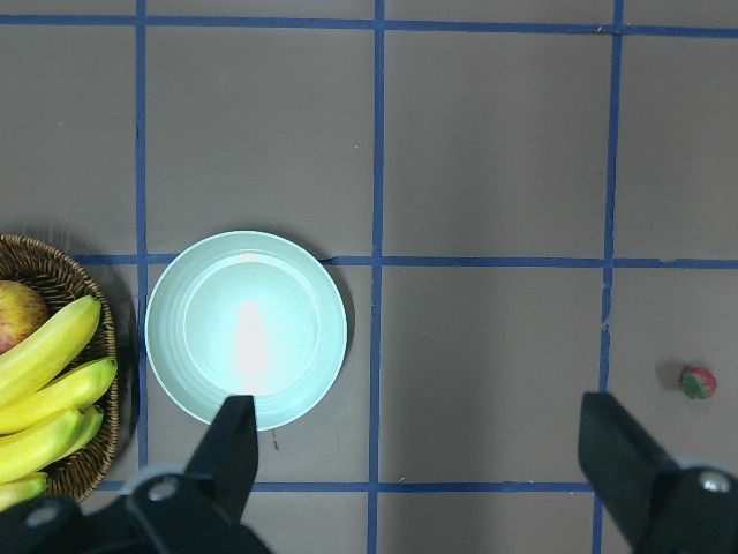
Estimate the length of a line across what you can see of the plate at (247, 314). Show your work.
Physical span ≈ 19.3 cm
Opposite edges: (147, 315), (344, 342)
Span in the image = √((344 - 147)² + (342 - 315)²) = 199 px
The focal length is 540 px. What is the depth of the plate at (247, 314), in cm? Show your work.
Depth = focal length × physical span / span in the image = 540 × 19.3 / 199 = 52.4 cm
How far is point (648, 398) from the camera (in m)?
0.561
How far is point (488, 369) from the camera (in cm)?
55.3
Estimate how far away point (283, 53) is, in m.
0.531
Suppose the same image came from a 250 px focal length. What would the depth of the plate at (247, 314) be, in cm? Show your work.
Depth = focal length × physical span / span in the image = 250 × 19.3 / 199 = 24.2 cm
